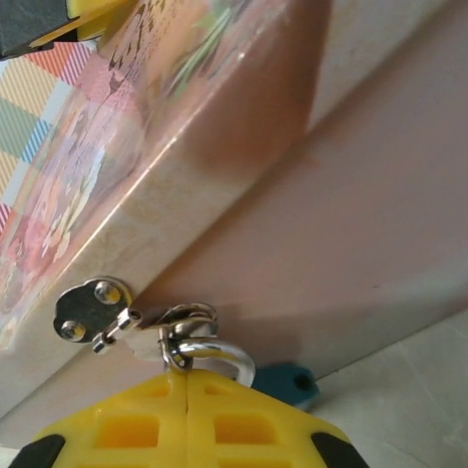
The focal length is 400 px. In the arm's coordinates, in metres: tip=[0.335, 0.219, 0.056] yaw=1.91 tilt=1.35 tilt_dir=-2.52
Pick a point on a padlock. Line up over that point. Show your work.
Padlock: at (283, 382)
Spot straight below the gripper: (186, 390)
Offset right in the image ~ 0.006 m
Offset up in the image ~ 0.007 m
Image right, in the arm's axes = (cos(yaw), sin(yaw)) = (cos(1.91), sin(1.91)) = (-0.333, 0.943)
Image up, in the arm's axes = (-sin(yaw), cos(yaw)) = (-0.943, -0.333)
Move = offset right * image right + offset up * image up = 0.006 * (-0.333, 0.943) + 0.007 * (-0.943, -0.333) = (-0.009, 0.003) m
Target = tip + move = (0.335, 0.219) + (-0.009, 0.003) = (0.326, 0.222) m
Length of the move = sqrt((-0.009)**2 + 0.003**2) = 0.009 m
Lined up before moving (within 0.02 m)? 0.009 < 0.02, so yes
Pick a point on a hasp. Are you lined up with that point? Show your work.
Hasp: at (93, 307)
Spot straight below the gripper: (186, 390)
Offset right in the image ~ 0.009 m (as if seen from straight overhead; perspective puts the point's pixel left of the landing spot)
Offset up in the image ~ 0.005 m
Image right, in the arm's axes = (cos(yaw), sin(yaw)) = (cos(1.91), sin(1.91)) = (-0.333, 0.943)
Image up, in the arm's axes = (-sin(yaw), cos(yaw)) = (-0.943, -0.333)
Move = offset right * image right + offset up * image up = 0.009 * (-0.333, 0.943) + 0.005 * (-0.943, -0.333) = (-0.008, 0.007) m
Target = tip + move = (0.335, 0.219) + (-0.008, 0.007) = (0.327, 0.226) m
Length of the move = sqrt((-0.008)**2 + 0.007**2) = 0.011 m
Lined up (within 0.02 m)? 0.011 < 0.02, so yes
